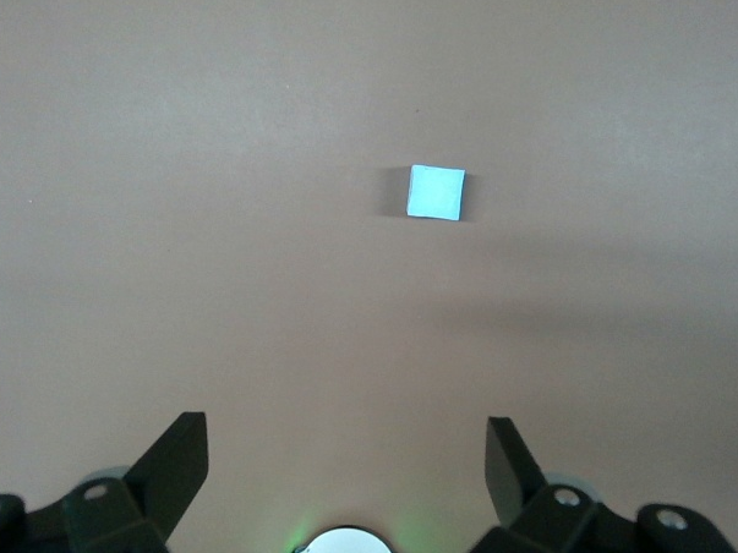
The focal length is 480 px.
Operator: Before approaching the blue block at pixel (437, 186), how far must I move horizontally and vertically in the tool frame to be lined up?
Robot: Right 8.1cm / up 11.9cm.
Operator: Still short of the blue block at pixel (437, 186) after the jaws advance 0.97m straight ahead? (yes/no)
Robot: No.
